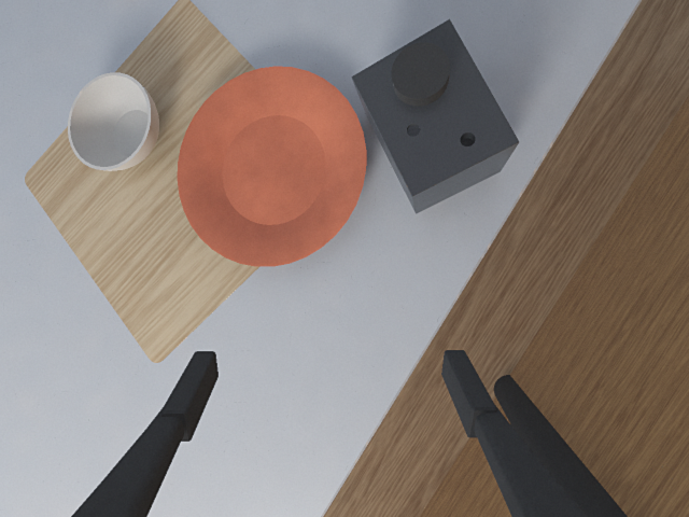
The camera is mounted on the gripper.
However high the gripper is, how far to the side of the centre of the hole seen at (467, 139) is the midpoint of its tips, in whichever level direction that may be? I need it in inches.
5.1
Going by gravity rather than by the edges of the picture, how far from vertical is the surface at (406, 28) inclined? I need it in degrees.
90
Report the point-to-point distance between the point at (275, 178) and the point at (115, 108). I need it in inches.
7.7
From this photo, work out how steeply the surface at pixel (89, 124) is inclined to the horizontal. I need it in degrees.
61
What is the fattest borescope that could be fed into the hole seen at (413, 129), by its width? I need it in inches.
0.4
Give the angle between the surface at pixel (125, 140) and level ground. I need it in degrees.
0
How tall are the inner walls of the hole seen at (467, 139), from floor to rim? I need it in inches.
0.4
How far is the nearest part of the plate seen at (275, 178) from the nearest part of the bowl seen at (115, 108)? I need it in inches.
1.0
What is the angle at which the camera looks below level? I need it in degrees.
77
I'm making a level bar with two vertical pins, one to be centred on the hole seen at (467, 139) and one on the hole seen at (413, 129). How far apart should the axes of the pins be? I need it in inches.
1.5
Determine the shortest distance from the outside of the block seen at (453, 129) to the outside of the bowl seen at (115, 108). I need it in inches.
7.8
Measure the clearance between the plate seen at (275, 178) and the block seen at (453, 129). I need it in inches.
0.3
